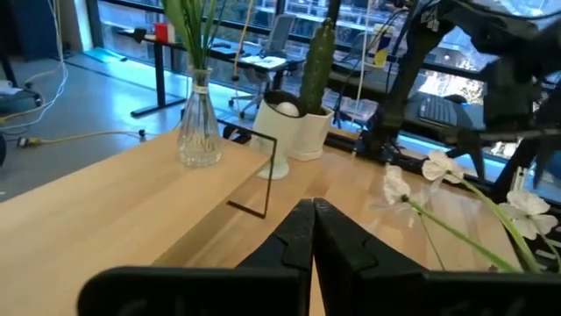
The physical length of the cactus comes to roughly 23 centimetres.
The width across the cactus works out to 7 centimetres.
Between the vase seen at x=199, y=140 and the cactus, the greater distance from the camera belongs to the cactus.
